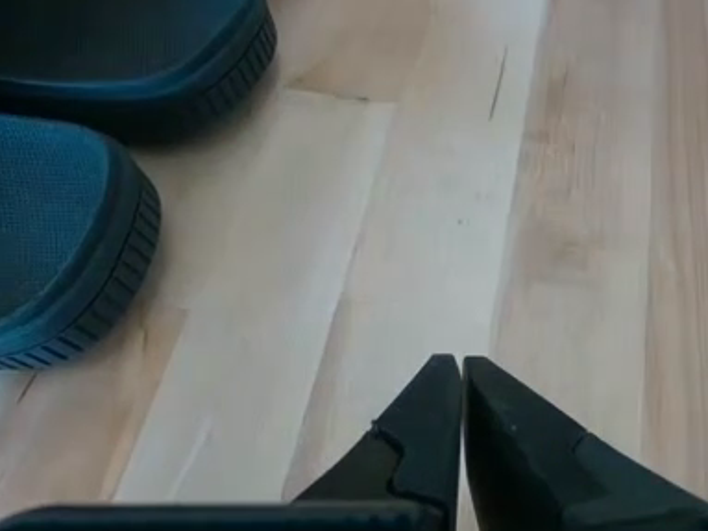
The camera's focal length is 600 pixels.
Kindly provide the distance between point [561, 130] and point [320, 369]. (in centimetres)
12.1 cm
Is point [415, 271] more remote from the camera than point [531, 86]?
nope
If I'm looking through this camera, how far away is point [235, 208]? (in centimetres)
20.8 cm
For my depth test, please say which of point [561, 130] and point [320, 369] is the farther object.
point [561, 130]
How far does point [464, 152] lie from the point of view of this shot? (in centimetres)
21.1 cm
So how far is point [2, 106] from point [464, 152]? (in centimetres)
16.4 cm
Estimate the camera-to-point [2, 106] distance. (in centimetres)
22.2 cm
